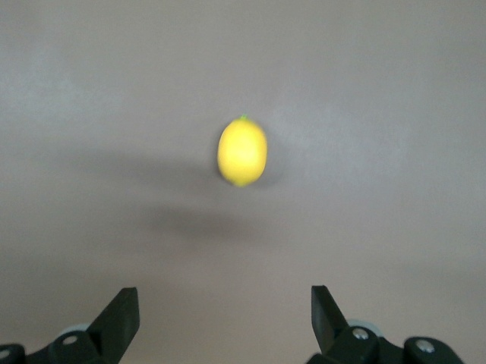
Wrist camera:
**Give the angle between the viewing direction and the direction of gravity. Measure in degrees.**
Roughly 5°.

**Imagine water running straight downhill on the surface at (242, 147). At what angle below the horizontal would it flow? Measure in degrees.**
Roughly 8°.

